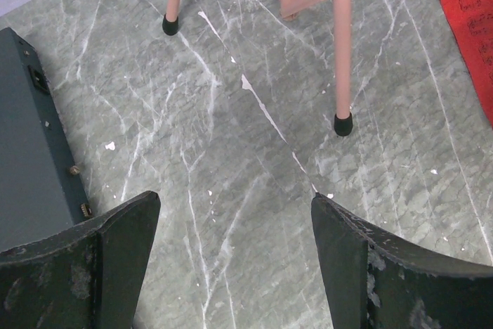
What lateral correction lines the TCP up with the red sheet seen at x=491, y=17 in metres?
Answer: 0.292 meters right, roughly.
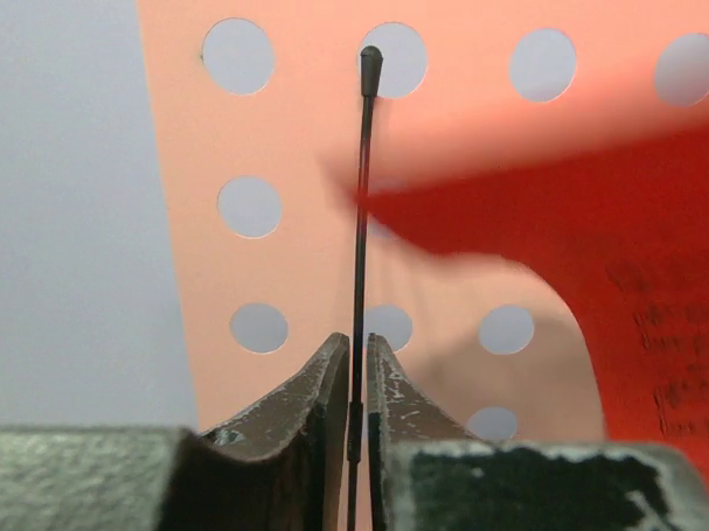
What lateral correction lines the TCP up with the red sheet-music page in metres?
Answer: 0.106 meters right, roughly.
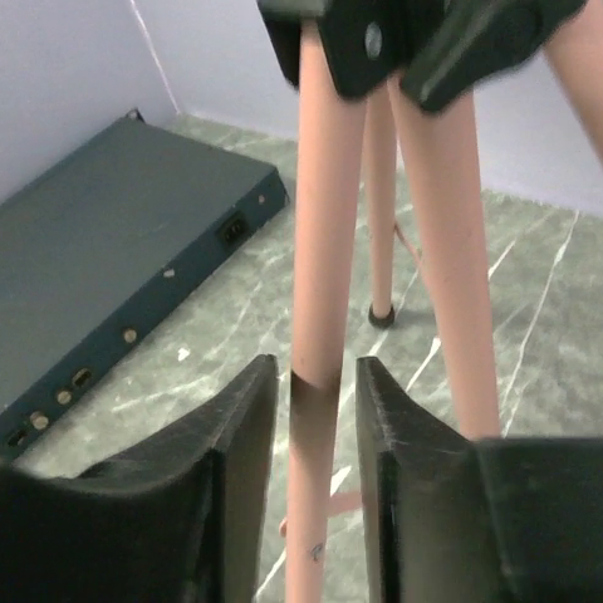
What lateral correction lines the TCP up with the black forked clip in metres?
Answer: 0.013 meters right, roughly.
